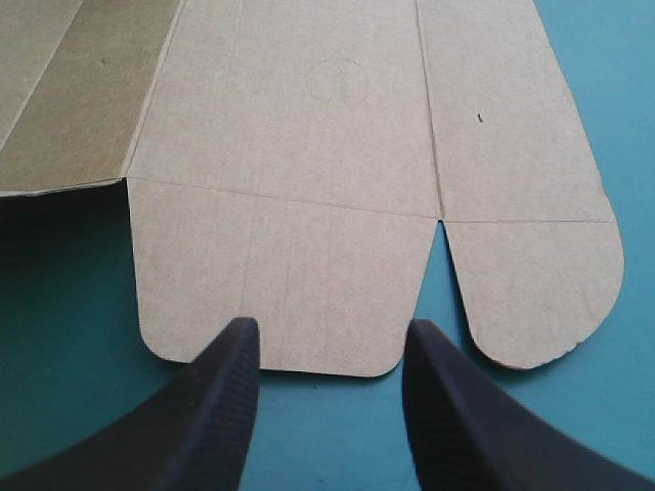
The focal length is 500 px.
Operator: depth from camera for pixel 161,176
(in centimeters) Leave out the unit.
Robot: 28.9
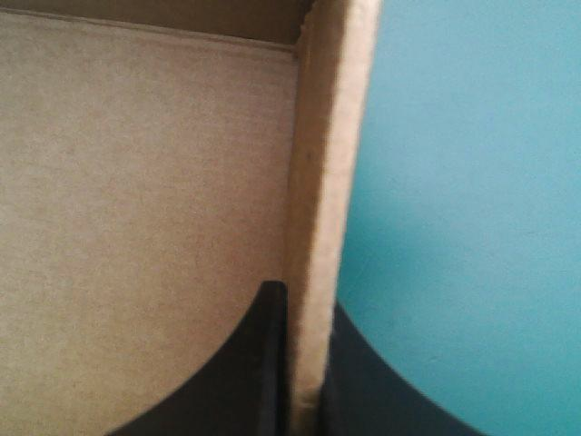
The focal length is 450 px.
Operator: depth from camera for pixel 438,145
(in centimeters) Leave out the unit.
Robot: 17.0
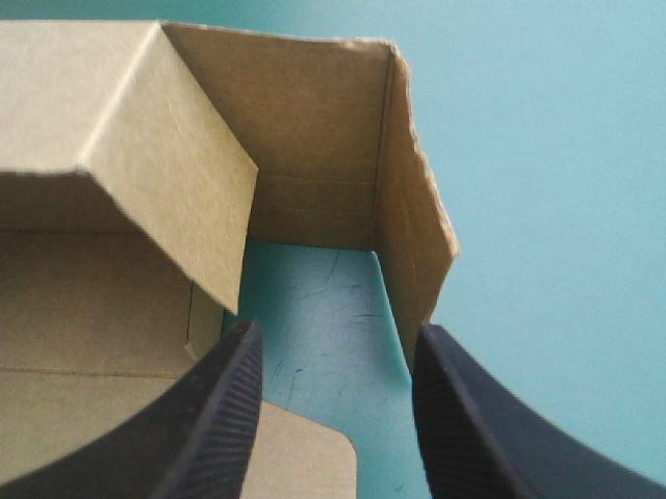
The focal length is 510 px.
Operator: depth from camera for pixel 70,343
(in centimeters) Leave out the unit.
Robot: 34.2
